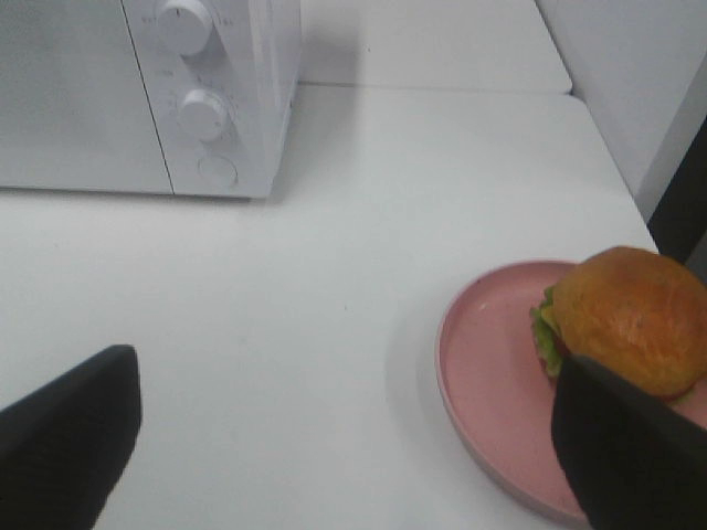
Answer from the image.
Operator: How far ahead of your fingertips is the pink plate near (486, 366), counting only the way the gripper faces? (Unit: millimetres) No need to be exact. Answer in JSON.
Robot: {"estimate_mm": 237}
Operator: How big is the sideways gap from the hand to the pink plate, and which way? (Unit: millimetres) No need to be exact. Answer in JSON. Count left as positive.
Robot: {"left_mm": -100}
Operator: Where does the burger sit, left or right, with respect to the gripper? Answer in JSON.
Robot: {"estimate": "right"}
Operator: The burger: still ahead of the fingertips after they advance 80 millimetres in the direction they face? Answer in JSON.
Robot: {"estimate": true}
